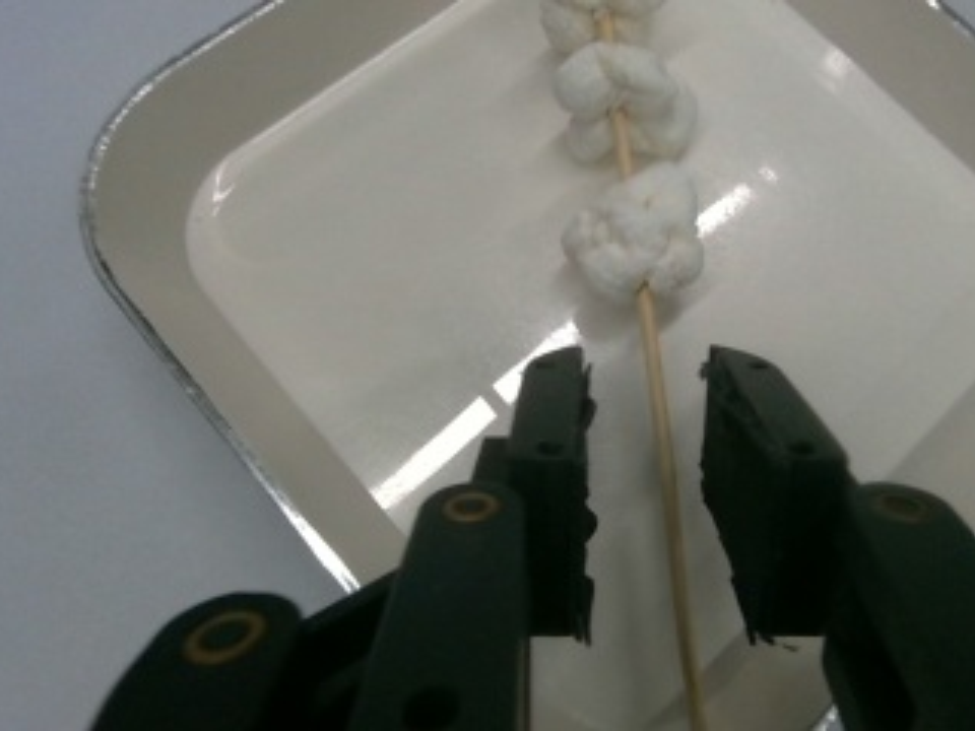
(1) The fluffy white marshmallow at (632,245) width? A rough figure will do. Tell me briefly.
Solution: 18 mm or so.
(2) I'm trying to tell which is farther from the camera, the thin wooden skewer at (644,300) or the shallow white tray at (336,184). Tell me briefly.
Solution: The shallow white tray is the farther one.
